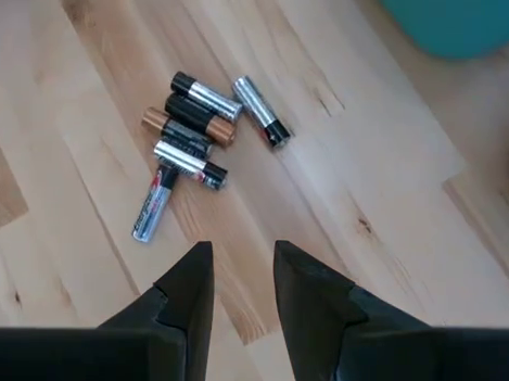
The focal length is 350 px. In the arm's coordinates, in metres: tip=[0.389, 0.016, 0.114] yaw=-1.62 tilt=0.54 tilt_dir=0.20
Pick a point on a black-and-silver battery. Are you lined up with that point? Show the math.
Black-and-silver battery: pixel (276, 134)
Spot straight below the gripper: (251, 258)
Offset right in the image ≈ 0.016 m
Offset up in the image ≈ 0.075 m
Image right, in the arm's axes = (cos(yaw), sin(yaw)) = (cos(-1.62), sin(-1.62)) = (-0.049, -0.999)
Image up, in the arm's axes = (-sin(yaw), cos(yaw)) = (0.999, -0.049)
Move = offset right × image right + offset up × image up = 0.016 × (-0.049, -0.999) + 0.075 × (0.999, -0.049) = (0.074, -0.020) m
New position = tip + move = (0.389, 0.016) + (0.074, -0.020) = (0.463, -0.004) m
Length of the move = √(0.074² + (-0.020)²) = 0.077 m
Lined up (within 0.02 m)? 0.077 ≥ 0.02, so no
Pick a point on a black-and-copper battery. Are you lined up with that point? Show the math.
Black-and-copper battery: pixel (192, 141)
Spot straight below the gripper: (251, 258)
Offset right in the image ≈ -0.036 m
Offset up in the image ≈ 0.072 m
Image right, in the arm's axes = (cos(yaw), sin(yaw)) = (cos(-1.62), sin(-1.62)) = (-0.049, -0.999)
Image up, in the arm's axes = (-sin(yaw), cos(yaw)) = (0.999, -0.049)
Move = offset right × image right + offset up × image up = -0.036 × (-0.049, -0.999) + 0.072 × (0.999, -0.049) = (0.074, 0.032) m
New position = tip + move = (0.389, 0.016) + (0.074, 0.032) = (0.463, 0.048) m
Length of the move = √(0.074² + 0.032²) = 0.081 m
Lined up (within 0.02 m)? 0.081 ≥ 0.02, so no
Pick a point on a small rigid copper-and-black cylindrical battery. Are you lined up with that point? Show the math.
Small rigid copper-and-black cylindrical battery: pixel (187, 112)
Spot straight below the gripper: (251, 258)
Offset right in the image ≈ -0.040 m
Offset up in the image ≈ 0.091 m
Image right, in the arm's axes = (cos(yaw), sin(yaw)) = (cos(-1.62), sin(-1.62)) = (-0.049, -0.999)
Image up, in the arm's axes = (-sin(yaw), cos(yaw)) = (0.999, -0.049)
Move = offset right × image right + offset up × image up = -0.040 × (-0.049, -0.999) + 0.091 × (0.999, -0.049) = (0.093, 0.036) m
New position = tip + move = (0.389, 0.016) + (0.093, 0.036) = (0.482, 0.052) m
Length of the move = √(0.093² + 0.036²) = 0.100 m
Lined up (within 0.02 m)? 0.100 ≥ 0.02, so no
